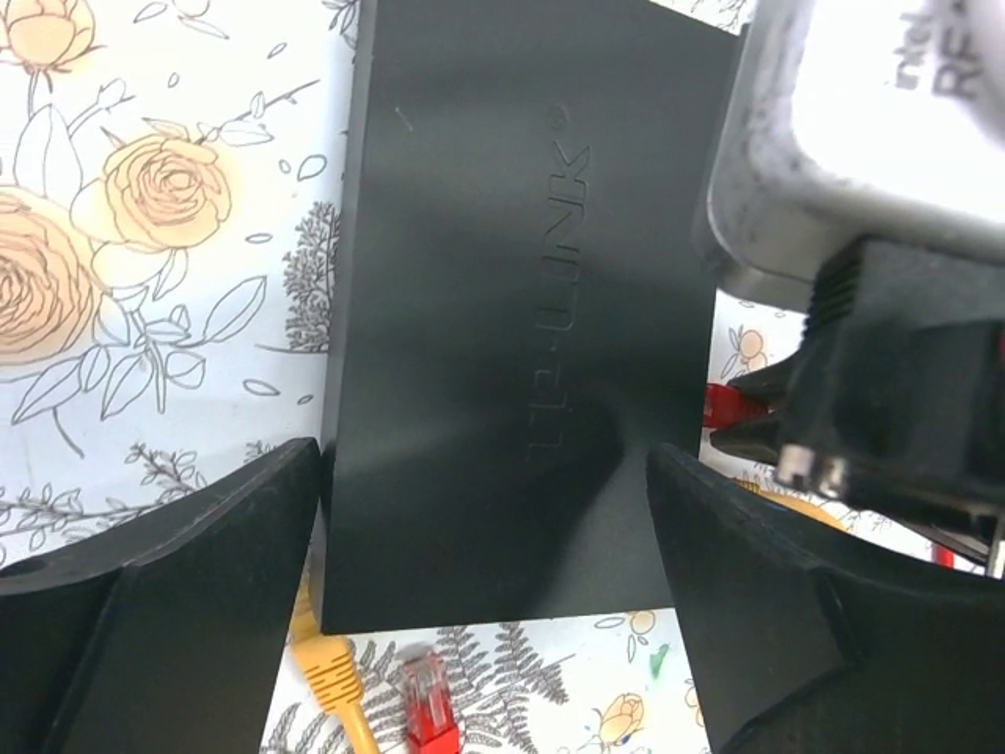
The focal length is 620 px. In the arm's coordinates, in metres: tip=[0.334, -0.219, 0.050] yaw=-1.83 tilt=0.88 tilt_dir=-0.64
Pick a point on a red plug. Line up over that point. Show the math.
Red plug: pixel (427, 684)
Spot straight below the gripper: (482, 456)
Offset right in the picture: about -0.005 m
Offset up in the picture: about -0.073 m
Picture right, in the arm's axes = (cos(yaw), sin(yaw)) = (cos(-1.83), sin(-1.83)) = (-0.256, -0.967)
Picture up, in the arm's axes = (-sin(yaw), cos(yaw)) = (0.967, -0.256)
Move = offset right * picture right + offset up * picture up = -0.005 * (-0.256, -0.967) + (-0.073) * (0.967, -0.256) = (-0.069, 0.024) m
Target = tip + move = (0.334, -0.219) + (-0.069, 0.024) = (0.265, -0.195) m
Distance to move = sqrt((-0.069)^2 + 0.024^2) = 0.073 m
Lined up before moving (within 0.02 m)? 0.073 >= 0.02, so no
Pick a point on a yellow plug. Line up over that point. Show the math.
Yellow plug: pixel (325, 663)
Spot straight below the gripper: (482, 456)
Offset right in the picture: about -0.035 m
Offset up in the picture: about -0.055 m
Picture right, in the arm's axes = (cos(yaw), sin(yaw)) = (cos(-1.83), sin(-1.83)) = (-0.256, -0.967)
Picture up, in the arm's axes = (-sin(yaw), cos(yaw)) = (0.967, -0.256)
Move = offset right * picture right + offset up * picture up = -0.035 * (-0.256, -0.967) + (-0.055) * (0.967, -0.256) = (-0.044, 0.048) m
Target = tip + move = (0.334, -0.219) + (-0.044, 0.048) = (0.290, -0.171) m
Distance to move = sqrt((-0.044)^2 + 0.048^2) = 0.065 m
Lined up before moving (within 0.02 m)? 0.065 >= 0.02, so no
